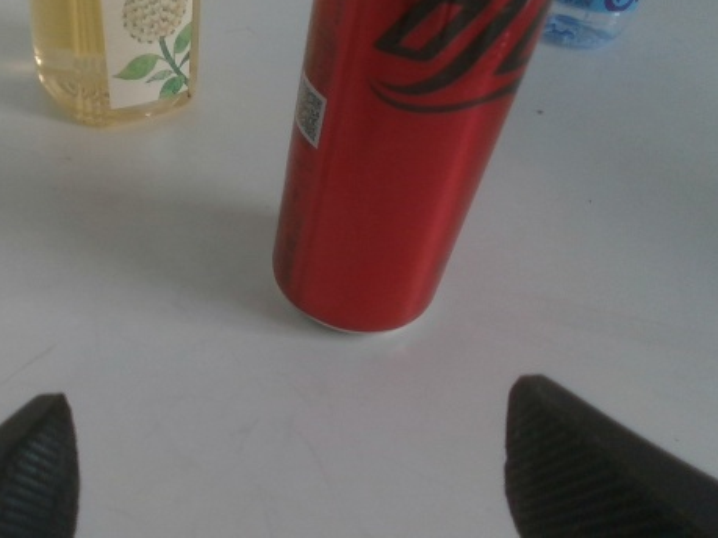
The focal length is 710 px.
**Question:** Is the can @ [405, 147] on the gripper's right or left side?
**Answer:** right

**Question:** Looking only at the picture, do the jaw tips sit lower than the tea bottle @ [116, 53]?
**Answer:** yep

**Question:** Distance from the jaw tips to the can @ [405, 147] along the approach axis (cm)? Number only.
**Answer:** 8.1

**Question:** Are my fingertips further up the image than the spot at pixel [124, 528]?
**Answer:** yep

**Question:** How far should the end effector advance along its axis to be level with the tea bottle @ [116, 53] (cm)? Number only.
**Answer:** 19.9

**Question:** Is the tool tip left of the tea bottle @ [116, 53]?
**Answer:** nope

